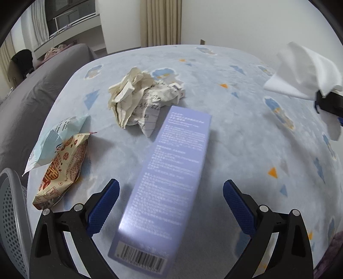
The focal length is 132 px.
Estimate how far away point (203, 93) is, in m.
0.20
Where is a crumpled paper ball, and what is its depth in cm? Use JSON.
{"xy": [139, 99], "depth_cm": 12.5}
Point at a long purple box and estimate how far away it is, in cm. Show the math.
Pixel: (169, 178)
Edge pixels: (137, 178), (194, 200)
Apparent size = sqrt((194 - 137)**2 + (200 - 178)**2) = 61 px
Actual size ~ 4.4 cm
Distance from the camera = focal length * actual size / apparent size = 132 * 4.4 / 61 = 9.5 cm
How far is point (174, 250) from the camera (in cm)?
6.6
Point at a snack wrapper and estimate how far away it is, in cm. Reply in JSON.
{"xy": [62, 172], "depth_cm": 10.4}
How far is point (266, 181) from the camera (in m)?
0.12
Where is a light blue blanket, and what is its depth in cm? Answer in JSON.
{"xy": [246, 133], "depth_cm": 15.7}
